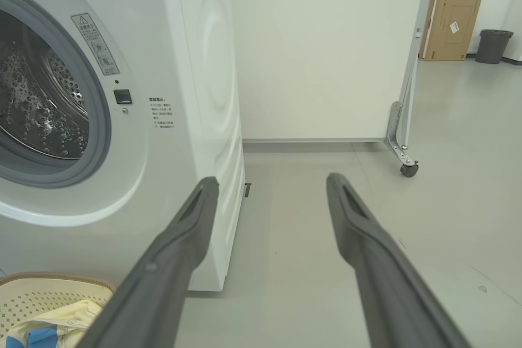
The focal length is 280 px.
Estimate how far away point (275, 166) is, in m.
1.064
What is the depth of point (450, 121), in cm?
139.1
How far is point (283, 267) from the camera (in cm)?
66.5
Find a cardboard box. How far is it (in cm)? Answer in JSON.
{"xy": [451, 20], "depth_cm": 241.1}
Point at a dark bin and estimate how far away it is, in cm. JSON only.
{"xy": [492, 45], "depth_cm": 253.5}
